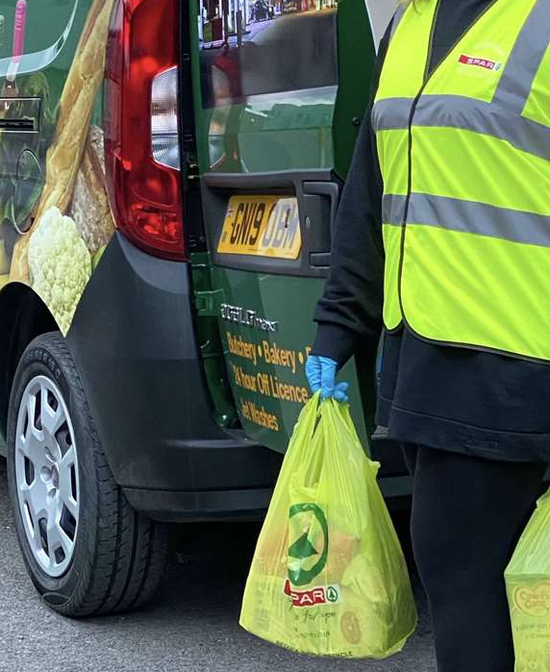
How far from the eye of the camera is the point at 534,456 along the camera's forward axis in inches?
112

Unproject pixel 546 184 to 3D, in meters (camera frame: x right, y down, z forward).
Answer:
(0.43, -0.24, 2.80)

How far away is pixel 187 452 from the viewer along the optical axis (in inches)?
158

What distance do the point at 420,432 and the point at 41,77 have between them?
1.85 metres

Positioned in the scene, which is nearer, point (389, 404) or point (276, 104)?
point (389, 404)

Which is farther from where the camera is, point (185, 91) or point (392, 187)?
point (185, 91)

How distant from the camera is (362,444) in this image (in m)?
3.39

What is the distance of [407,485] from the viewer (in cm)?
382

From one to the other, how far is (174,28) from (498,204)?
137cm

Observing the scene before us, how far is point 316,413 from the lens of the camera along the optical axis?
10.3ft

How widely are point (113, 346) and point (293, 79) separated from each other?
867mm

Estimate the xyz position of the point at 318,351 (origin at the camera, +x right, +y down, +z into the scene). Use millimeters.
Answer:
(78, 27, 3162)

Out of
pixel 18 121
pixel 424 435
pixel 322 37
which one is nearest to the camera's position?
pixel 424 435

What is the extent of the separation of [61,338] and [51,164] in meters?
0.44

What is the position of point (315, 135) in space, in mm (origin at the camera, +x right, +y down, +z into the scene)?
(81, -400, 3489)

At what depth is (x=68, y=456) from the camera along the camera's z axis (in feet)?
14.5

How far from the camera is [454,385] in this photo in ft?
9.48

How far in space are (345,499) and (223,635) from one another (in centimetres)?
147

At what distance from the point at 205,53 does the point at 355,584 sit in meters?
1.39

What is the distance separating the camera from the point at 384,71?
9.94 feet

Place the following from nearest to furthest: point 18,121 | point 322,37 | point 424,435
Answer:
point 424,435
point 322,37
point 18,121

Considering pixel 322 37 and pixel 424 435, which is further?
pixel 322 37

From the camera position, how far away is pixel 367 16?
3409mm
